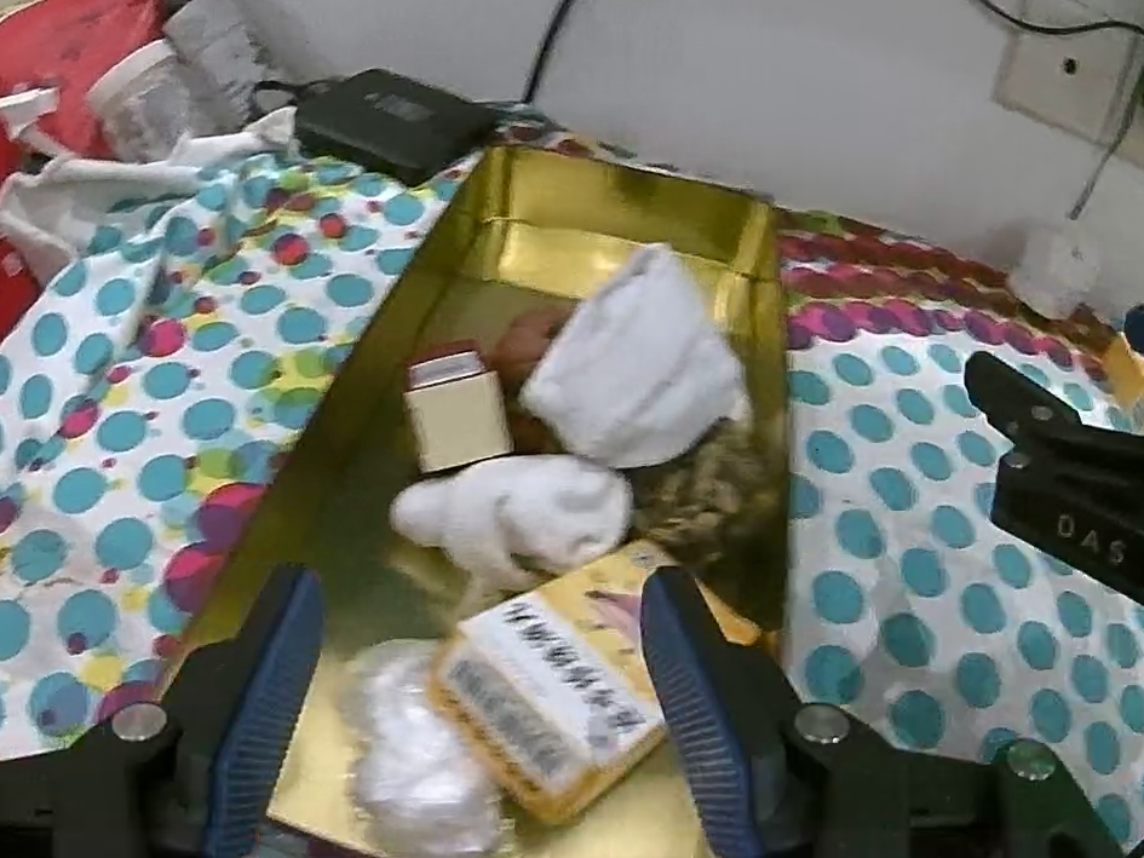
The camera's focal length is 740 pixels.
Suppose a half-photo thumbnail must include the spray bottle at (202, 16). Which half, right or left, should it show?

Left

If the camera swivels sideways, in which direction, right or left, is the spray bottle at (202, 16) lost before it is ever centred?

Right

